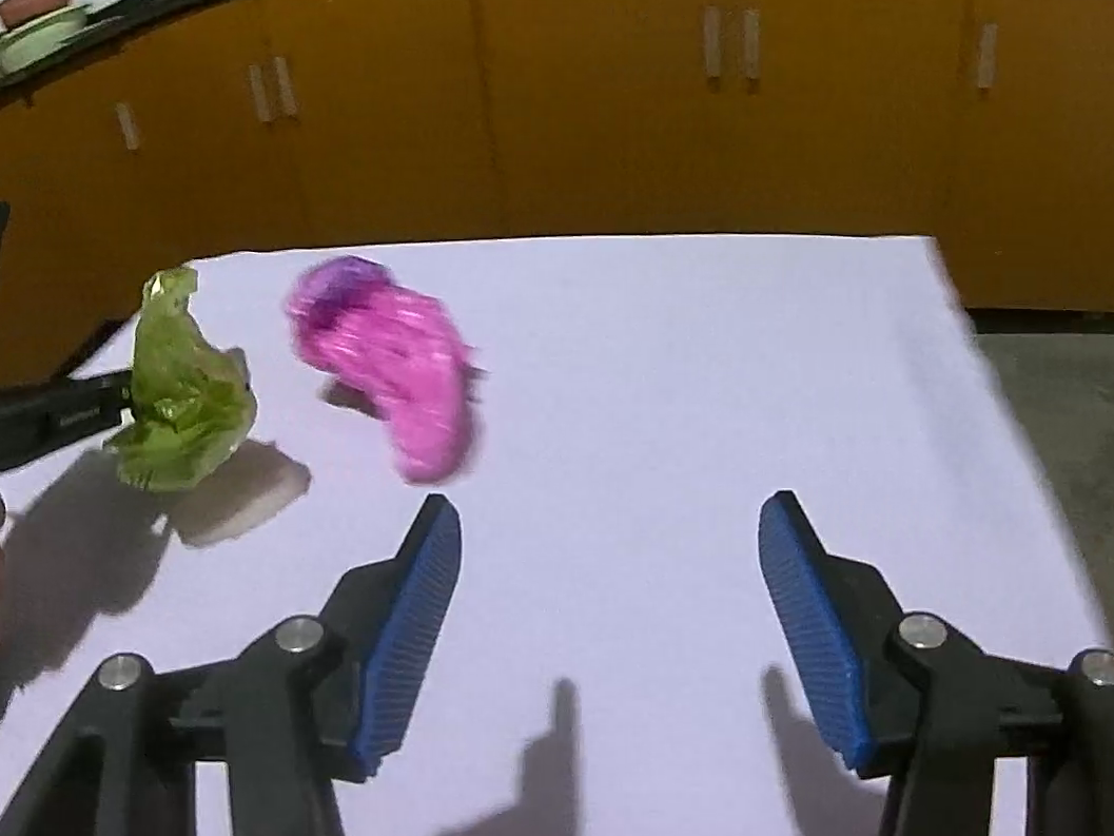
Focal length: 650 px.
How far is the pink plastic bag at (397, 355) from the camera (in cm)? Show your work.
Real size: about 5.4 cm
Edge pixels: (356, 391), (446, 313)
Size in pixels = sqrt((446 - 356)^2 + (391 - 313)^2) = 119 px
Depth = focal length * real size / size in pixels = 650 * 5.4 / 119 = 29.5 cm
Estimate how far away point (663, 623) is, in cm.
20.5
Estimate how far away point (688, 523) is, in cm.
23.9
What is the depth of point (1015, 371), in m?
1.040
